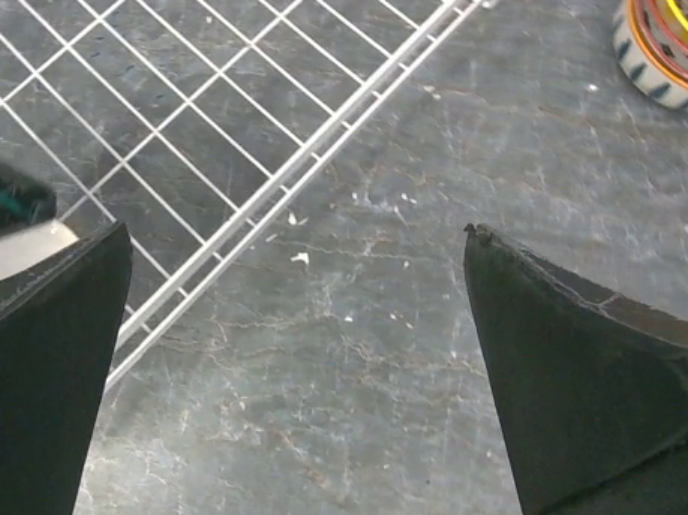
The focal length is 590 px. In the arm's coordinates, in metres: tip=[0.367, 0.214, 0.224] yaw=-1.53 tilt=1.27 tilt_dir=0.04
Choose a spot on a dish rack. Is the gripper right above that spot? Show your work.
Dish rack: at (171, 78)
Going straight down, the gripper lands at: (304, 337)
Offset right in the picture ≈ -0.090 m
Offset up in the picture ≈ 0.173 m
Picture right, in the arm's axes = (cos(yaw), sin(yaw)) = (cos(-1.53), sin(-1.53)) = (0.041, -0.999)
Picture up, in the arm's axes = (-sin(yaw), cos(yaw)) = (0.999, 0.041)
Move = offset right · picture right + offset up · picture up = -0.090 · (0.041, -0.999) + 0.173 · (0.999, 0.041) = (0.169, 0.097) m
Goal = tip + move = (0.367, 0.214) + (0.169, 0.097) = (0.536, 0.311) m
Length of the move = √(0.169² + 0.097²) = 0.195 m
Lined up (within 0.02 m)? 0.195 ≥ 0.02, so no
